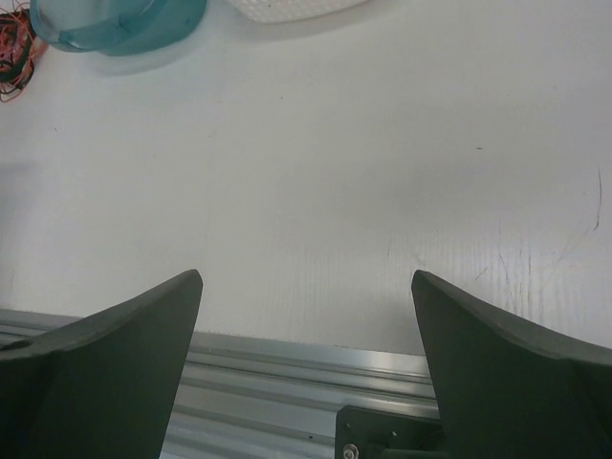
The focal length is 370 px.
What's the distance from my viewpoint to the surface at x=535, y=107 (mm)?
approx. 311 mm
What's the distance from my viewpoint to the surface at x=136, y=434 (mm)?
approx. 92 mm
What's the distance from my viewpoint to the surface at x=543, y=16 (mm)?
approx. 319 mm
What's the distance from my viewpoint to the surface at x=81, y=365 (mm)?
approx. 70 mm
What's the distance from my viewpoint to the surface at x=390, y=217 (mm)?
approx. 345 mm
